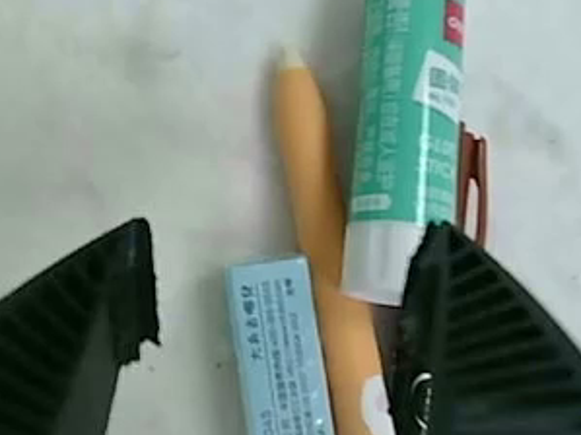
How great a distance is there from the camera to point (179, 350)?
0.642ft

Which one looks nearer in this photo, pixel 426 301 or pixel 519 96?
pixel 426 301

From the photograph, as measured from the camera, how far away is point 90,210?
195 mm

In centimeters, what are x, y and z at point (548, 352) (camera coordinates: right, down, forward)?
(2.9, 1.5, 10.6)

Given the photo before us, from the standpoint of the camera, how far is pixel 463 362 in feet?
0.343

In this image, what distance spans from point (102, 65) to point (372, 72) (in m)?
0.062

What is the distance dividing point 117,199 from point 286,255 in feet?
0.132

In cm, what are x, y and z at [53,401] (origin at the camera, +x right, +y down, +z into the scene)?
(-2.6, 2.0, 9.7)

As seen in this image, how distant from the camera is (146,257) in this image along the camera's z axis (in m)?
0.129

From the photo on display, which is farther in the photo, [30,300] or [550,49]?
[550,49]

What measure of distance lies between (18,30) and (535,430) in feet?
0.486

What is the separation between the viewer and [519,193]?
0.687 feet

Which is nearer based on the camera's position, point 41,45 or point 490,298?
point 490,298

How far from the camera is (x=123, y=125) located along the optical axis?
7.77 inches

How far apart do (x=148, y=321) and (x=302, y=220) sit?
0.071 meters

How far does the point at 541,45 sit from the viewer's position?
21.3cm

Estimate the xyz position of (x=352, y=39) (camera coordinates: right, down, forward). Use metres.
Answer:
(0.015, -0.042, 0.207)

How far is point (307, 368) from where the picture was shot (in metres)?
0.187

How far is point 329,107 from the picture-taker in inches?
8.06

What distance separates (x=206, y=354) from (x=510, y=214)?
76 mm

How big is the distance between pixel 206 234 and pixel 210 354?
0.087 feet
